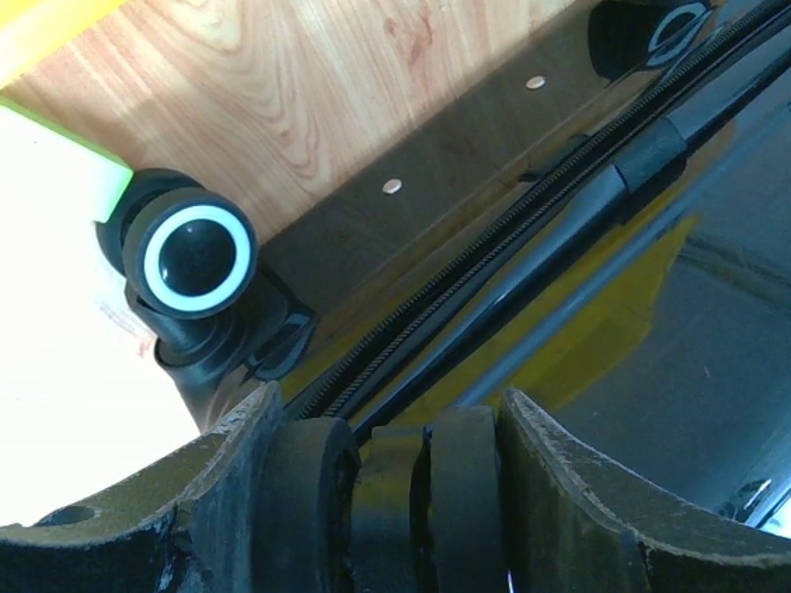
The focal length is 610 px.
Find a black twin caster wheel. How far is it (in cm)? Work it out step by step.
Location: (222, 311)
Opposite edges: (143, 319), (256, 242)
Size in pixels = √((256 − 143)² + (319 − 242)²) = 137 px
Real size ≈ 5.7 cm
Distance = focal length × real size / size in pixels = 610 × 5.7 / 137 = 25.4 cm
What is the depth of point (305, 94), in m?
0.289
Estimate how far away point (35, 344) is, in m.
0.278
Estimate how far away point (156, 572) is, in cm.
6.4
